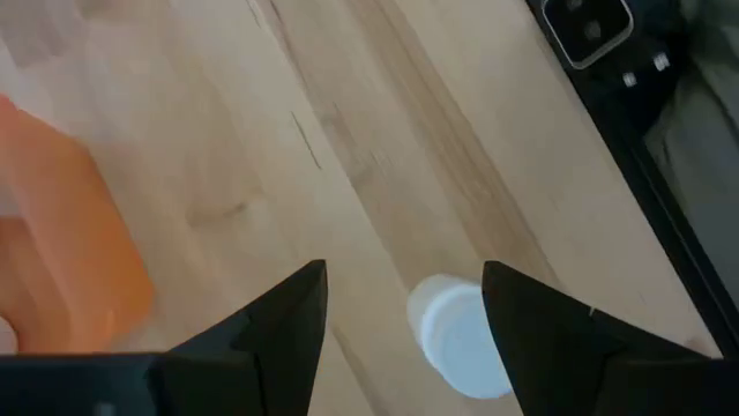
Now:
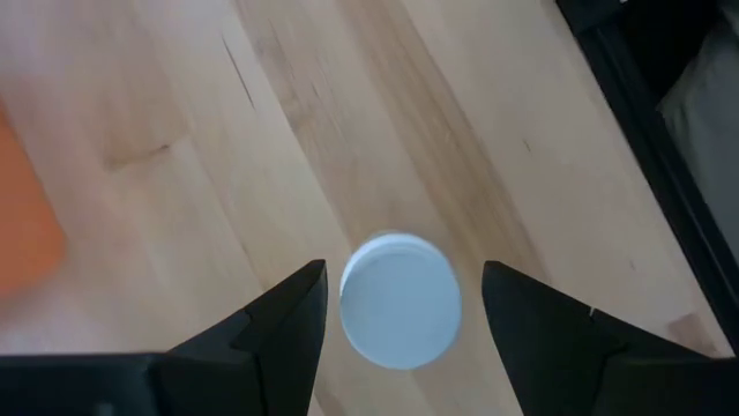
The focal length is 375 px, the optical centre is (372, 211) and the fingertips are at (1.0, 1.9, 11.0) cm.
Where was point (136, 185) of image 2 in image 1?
[218, 242]
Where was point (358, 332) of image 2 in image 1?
[445, 367]
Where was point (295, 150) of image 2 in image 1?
[356, 206]
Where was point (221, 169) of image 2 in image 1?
[292, 224]
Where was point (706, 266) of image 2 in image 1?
[707, 303]
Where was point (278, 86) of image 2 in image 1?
[341, 151]
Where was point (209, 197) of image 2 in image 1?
[282, 249]
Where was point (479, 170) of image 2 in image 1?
[515, 224]
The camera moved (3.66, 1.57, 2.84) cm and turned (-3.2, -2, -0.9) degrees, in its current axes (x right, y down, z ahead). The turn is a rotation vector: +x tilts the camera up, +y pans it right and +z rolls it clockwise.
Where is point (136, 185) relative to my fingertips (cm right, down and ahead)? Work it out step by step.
Same point in image 1: (218, 242)
Lens distortion: small
With the camera's turn undone = (218, 242) rotated by (3.2, 2, 0.9) degrees = (233, 218)
Disparity in x = 233 - 136 = 97 px
Pixels from centre = 233 - 372 = -139 px
Depth = (focal length × move right - pixels from centre × move ahead) / disparity = (375 × 3.66 - (-139) × 2.84) / 97 = (1372.5 - (-394.76)) / 97 = 1767.26 / 97 = 18.2 cm
Right of the camera = (x - centre x) × depth / focal length = (136 - 372) × 18.2 / 375 = -11.5 cm
Down from the camera = (y - centre y) × depth / focal length = (185 - 211) × 18.2 / 375 = -1.3 cm
Offset = (right, down, depth) - fingertips = (-11.5, -1.3, 18.2) - (1.0, 1.9, 11.0) = (-12.5, -3.2, 7.2) cm
Is that point where the fingertips would close? no
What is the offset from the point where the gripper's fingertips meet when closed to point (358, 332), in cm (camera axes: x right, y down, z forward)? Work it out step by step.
Same point in image 1: (445, 367)
Lens distortion: small
With the camera's turn undone = (445, 367) rotated by (3.2, 2, 0.9) degrees = (455, 345)
Disparity in x = 455 - 358 = 97 px
Pixels from centre = 455 - 372 = 83 px
Depth = (focal length × move right - pixels from centre × move ahead) / disparity = (375 × 3.66 - 83 × 2.84) / 97 = (1372.5 - 235.72) / 97 = 1136.78 / 97 = 11.7 cm
Right of the camera = (x - centre x) × depth / focal length = (358 - 372) × 11.7 / 375 = -0.4 cm
Down from the camera = (y - centre y) × depth / focal length = (332 - 211) × 11.7 / 375 = 3.8 cm
Offset = (right, down, depth) - fingertips = (-0.4, 3.8, 11.7) - (1.0, 1.9, 11.0) = (-1.4, 1.9, 0.7) cm
Is that point where the fingertips would close? no
